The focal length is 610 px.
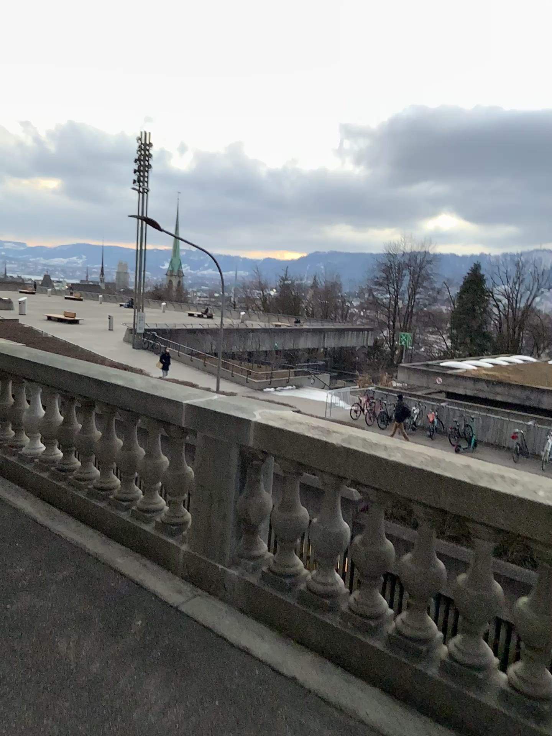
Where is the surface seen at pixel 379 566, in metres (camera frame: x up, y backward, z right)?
(-0.95, -2.81, 0.48)

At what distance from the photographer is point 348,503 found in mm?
2908

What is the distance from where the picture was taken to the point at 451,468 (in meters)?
2.57

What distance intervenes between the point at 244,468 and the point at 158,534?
33.7 inches

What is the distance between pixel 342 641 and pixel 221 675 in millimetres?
578

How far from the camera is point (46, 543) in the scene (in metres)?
3.93

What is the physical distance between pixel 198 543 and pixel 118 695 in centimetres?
103

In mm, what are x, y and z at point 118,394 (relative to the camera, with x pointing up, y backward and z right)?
(-227, -4086, -1048)

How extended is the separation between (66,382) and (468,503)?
3091 mm

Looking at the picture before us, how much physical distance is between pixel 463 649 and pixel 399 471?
77 cm

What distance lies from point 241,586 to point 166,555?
0.64 meters

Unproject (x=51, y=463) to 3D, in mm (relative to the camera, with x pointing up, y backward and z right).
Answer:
(-799, -4750, -1731)

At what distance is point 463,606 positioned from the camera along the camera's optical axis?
2.56 metres

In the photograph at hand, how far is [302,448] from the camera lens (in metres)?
3.00

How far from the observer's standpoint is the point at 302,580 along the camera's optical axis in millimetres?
3104

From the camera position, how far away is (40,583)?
11.2ft

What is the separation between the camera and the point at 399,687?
8.83 ft

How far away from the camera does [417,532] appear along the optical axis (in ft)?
8.82
